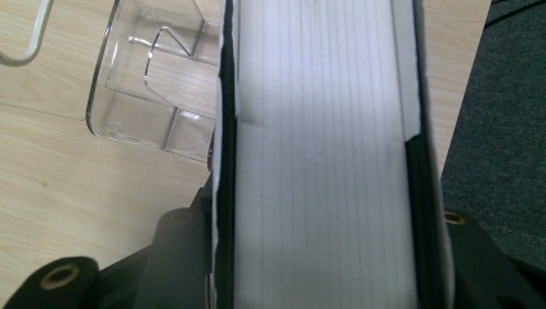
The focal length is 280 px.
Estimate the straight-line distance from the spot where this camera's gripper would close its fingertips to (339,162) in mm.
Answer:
48

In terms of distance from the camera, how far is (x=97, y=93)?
0.298m

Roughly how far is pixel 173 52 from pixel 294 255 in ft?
0.945

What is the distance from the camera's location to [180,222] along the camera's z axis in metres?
0.077

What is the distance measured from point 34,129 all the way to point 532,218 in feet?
4.089

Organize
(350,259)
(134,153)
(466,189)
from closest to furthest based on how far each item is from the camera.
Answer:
(350,259) → (134,153) → (466,189)

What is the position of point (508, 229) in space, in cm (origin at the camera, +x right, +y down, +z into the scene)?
(74.7, 24.1, 88.2)

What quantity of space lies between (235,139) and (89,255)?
0.314 meters

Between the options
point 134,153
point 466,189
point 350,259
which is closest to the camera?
point 350,259

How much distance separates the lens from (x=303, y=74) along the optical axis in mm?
68

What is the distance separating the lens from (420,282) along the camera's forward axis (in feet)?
0.199

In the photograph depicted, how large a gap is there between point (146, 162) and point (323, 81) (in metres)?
0.270

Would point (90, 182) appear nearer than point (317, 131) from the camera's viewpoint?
No

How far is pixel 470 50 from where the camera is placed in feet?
0.912

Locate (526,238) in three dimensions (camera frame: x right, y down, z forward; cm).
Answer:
(79.9, 26.7, 87.7)

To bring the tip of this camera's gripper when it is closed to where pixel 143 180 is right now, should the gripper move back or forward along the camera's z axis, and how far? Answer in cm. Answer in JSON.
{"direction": "forward", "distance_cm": 18.1}

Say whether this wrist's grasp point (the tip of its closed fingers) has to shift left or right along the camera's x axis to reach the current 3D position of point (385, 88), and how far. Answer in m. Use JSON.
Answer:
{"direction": "right", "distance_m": 0.018}

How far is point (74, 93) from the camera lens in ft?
0.985

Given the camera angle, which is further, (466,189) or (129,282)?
(466,189)

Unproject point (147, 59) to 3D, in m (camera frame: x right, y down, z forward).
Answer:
(-0.133, -0.100, 0.296)

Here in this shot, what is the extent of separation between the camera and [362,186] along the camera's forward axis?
0.210 feet

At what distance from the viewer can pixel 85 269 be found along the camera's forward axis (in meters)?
0.061

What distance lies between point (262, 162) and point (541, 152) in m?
1.182

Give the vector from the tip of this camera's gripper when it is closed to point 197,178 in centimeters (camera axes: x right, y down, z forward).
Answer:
(-8.6, 1.8, 17.7)

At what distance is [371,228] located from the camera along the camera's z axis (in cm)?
6.3

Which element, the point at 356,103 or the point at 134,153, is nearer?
the point at 356,103
